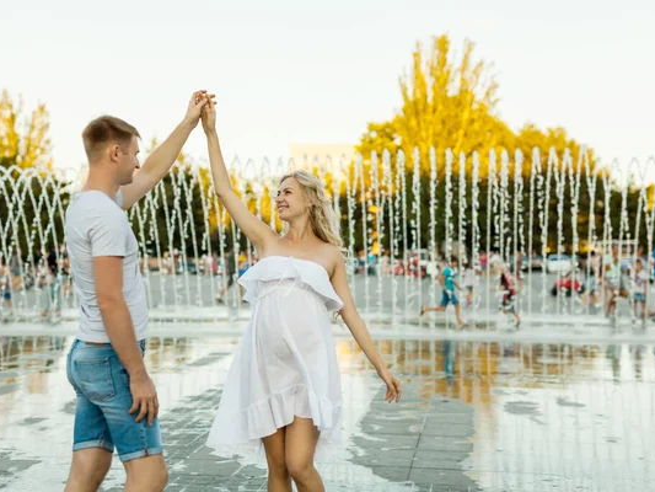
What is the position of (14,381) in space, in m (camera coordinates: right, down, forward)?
(-3.01, 1.30, 9.03)

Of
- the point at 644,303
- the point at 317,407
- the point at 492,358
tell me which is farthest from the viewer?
the point at 644,303

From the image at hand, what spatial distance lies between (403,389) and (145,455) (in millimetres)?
5658

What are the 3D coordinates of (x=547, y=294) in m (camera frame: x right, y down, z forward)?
(7.01, 1.55, 30.09)

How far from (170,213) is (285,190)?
6117cm

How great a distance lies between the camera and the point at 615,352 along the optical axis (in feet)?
39.3

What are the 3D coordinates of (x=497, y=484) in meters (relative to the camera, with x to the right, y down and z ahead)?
(0.94, 1.32, 5.22)

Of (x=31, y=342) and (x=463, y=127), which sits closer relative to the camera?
(x=31, y=342)

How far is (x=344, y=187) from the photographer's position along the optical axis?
60132 millimetres

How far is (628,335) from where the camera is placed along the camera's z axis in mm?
14285

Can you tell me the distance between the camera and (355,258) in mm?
54604

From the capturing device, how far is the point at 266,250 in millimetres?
4084

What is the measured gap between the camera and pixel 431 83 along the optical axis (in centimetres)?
4356

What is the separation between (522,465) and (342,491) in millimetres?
1235

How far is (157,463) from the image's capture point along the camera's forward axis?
3256 mm

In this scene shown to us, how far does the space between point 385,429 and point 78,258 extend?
155 inches

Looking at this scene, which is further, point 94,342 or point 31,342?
point 31,342

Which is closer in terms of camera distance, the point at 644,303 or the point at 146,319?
the point at 146,319

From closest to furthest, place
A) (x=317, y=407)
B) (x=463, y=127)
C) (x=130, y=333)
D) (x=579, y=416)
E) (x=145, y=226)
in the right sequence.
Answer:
(x=130, y=333) → (x=317, y=407) → (x=579, y=416) → (x=463, y=127) → (x=145, y=226)

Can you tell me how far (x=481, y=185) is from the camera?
47.5 m

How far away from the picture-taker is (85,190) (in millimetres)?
3286

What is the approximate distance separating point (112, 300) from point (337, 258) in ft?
4.08

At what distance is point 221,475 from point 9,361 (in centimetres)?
616
